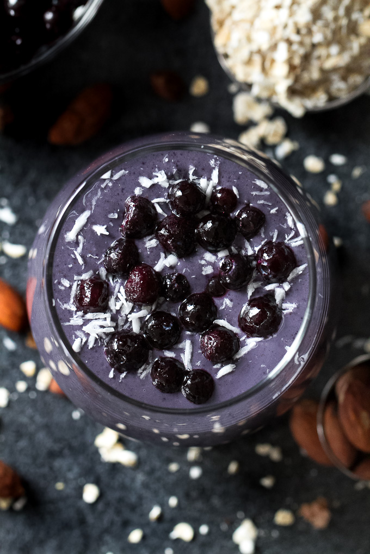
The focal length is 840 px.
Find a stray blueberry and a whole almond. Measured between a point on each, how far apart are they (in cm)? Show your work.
Stray blueberry: pixel (126, 351), depth: about 20.5 cm
Whole almond: pixel (308, 430), depth: about 27.4 cm
Difference across the image: about 6.3 cm
Depth difference = 27.4 - 20.5 = 6.9 cm
Distance = sqrt(difference across the image^2 + depth difference^2) = sqrt(6.3^2 + 6.9^2) = 9.3 cm
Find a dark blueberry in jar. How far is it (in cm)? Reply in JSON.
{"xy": [176, 234], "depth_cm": 21.0}
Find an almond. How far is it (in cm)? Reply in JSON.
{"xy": [82, 116], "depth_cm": 27.7}
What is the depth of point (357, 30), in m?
0.26
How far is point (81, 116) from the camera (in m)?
0.28
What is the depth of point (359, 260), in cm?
28.4
